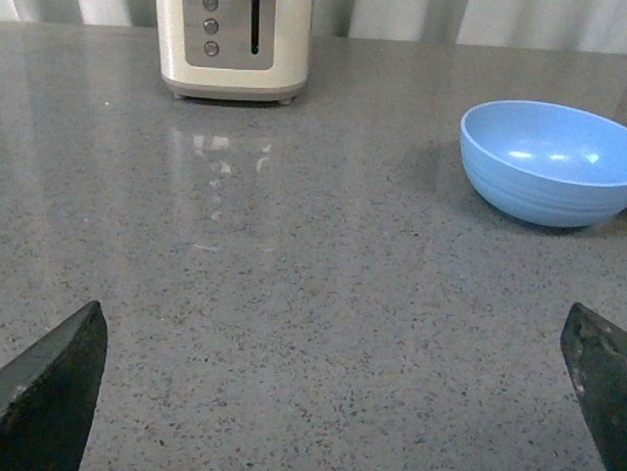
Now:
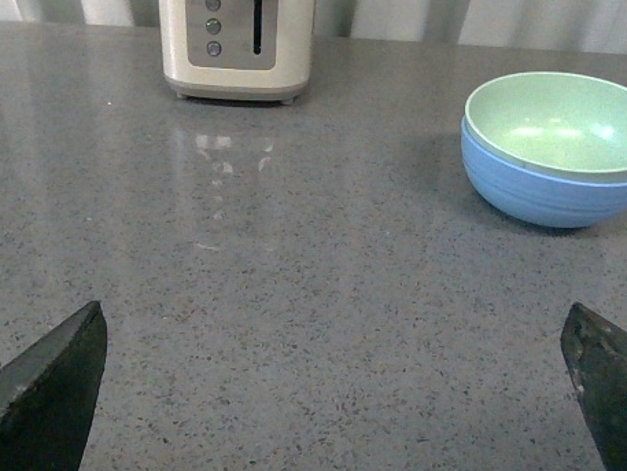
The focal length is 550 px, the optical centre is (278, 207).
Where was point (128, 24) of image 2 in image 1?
[125, 24]
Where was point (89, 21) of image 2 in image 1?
[87, 21]
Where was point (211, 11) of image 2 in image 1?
[209, 11]
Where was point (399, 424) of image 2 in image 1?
[397, 426]
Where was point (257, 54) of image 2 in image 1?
[254, 54]
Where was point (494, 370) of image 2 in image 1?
[492, 370]
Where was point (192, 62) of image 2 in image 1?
[190, 62]
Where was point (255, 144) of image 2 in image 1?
[253, 145]
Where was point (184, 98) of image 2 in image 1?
[182, 98]
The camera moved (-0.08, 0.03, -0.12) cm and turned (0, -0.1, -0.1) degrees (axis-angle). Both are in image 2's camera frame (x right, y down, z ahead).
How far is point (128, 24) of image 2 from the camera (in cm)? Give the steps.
In image 1: (125, 24)
Lens distortion: small
With the camera's turn undone = (125, 24) rotated by (0, 0.1, 0.1) degrees = (126, 24)
Shift in x = 126 - 128 = -2 px, too small to triangulate
Depth: about 79.9 cm
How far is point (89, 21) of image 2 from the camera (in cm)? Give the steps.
In image 1: (87, 21)
Lens distortion: small
With the camera's turn undone = (87, 21) rotated by (0, 0.1, 0.1) degrees = (88, 21)
Shift in x = 88 - 89 = -1 px, too small to triangulate
Depth: about 80.0 cm
